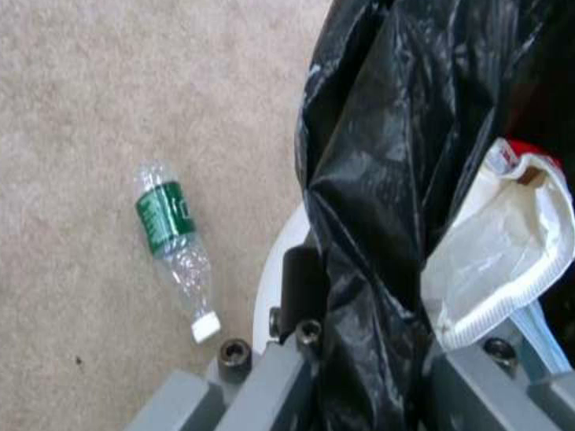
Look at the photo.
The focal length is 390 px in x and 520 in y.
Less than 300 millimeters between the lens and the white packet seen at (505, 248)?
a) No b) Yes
b
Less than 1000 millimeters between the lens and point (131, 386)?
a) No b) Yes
b
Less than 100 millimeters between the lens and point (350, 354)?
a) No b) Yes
b
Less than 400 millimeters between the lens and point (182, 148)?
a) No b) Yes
a
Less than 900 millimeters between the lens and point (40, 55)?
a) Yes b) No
a
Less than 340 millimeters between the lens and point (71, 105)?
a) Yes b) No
b
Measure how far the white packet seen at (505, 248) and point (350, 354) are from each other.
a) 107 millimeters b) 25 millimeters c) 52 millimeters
a
